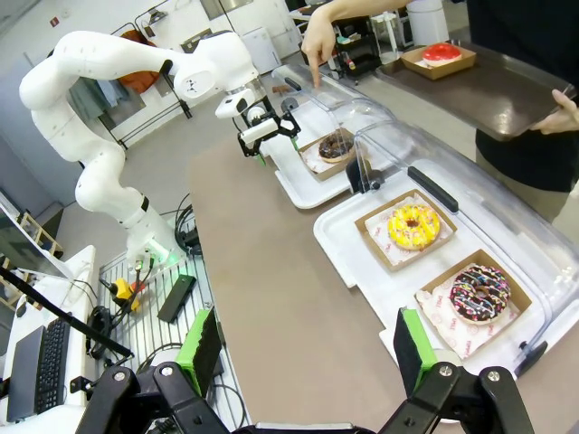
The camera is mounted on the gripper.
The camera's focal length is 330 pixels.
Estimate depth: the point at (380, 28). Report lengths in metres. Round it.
3.13 m
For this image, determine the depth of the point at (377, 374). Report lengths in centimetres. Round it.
44 cm
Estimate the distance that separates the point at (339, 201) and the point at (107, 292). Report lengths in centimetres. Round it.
86 cm
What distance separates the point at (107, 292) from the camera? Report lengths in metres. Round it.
1.01 m
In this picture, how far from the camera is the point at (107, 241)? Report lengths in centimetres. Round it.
269 cm
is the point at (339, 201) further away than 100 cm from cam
No
